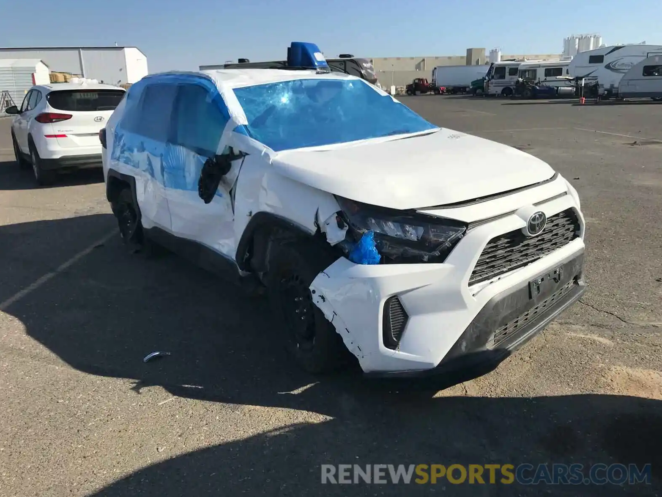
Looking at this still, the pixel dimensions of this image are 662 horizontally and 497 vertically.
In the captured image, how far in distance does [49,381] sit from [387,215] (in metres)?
2.46

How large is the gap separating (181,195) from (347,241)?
2.06 metres

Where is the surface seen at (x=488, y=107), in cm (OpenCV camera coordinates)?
(918, -821, 3308)

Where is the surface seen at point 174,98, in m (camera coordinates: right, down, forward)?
(-1.31, -1.25, 4.75)

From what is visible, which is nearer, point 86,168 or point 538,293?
point 538,293

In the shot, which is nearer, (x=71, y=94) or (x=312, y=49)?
(x=312, y=49)

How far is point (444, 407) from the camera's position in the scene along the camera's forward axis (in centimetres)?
325

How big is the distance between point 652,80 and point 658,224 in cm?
3200

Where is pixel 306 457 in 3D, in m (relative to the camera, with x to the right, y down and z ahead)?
(-0.12, 1.05, 2.86)

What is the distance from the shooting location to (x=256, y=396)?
3415 millimetres

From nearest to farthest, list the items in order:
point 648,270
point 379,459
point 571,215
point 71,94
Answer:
point 379,459 < point 571,215 < point 648,270 < point 71,94

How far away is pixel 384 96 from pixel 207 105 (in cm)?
155

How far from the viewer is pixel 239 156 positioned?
376 cm

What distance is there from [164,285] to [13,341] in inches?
54.5

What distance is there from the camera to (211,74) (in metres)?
4.41

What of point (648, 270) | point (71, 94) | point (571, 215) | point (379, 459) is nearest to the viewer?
point (379, 459)

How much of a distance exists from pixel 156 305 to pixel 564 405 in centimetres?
329

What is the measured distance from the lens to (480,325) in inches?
114

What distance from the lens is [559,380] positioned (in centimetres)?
345

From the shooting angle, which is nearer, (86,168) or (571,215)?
(571,215)

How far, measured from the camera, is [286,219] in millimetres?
3342

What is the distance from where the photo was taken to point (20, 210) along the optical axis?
337 inches

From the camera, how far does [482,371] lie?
295 centimetres
